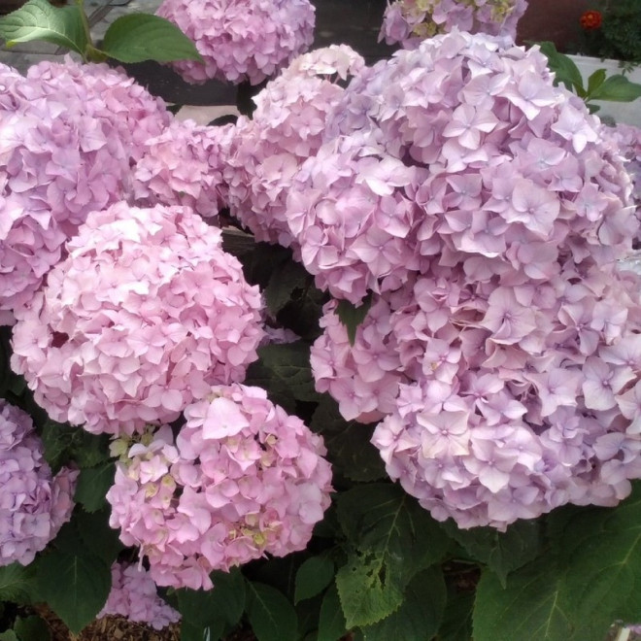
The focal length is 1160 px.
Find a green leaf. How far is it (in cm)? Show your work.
Location: (391, 526)
Opposite edges: (339, 494), (440, 558)
Size in the image = √((440 - 339)² + (558 - 494)²) = 120 px
Physical size ≈ 8.5 cm
Distance from the camera = focal length × physical size / size in the image = 1160 × 8.5 / 120 = 82.2 cm
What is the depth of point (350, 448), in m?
0.819
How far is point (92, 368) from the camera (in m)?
0.725
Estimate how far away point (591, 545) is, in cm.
75.9
